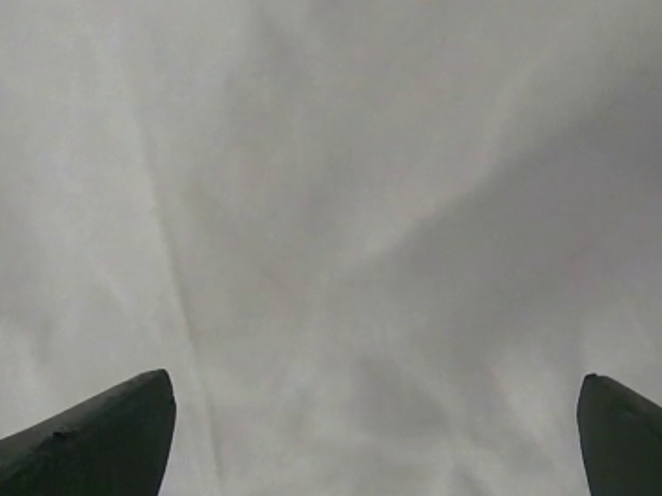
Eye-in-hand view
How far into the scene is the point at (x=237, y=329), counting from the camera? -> 22.4 cm
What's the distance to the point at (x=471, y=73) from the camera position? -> 19.1 cm
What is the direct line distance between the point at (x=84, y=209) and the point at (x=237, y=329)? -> 6.2 cm
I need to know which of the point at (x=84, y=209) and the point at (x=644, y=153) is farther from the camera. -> the point at (x=84, y=209)
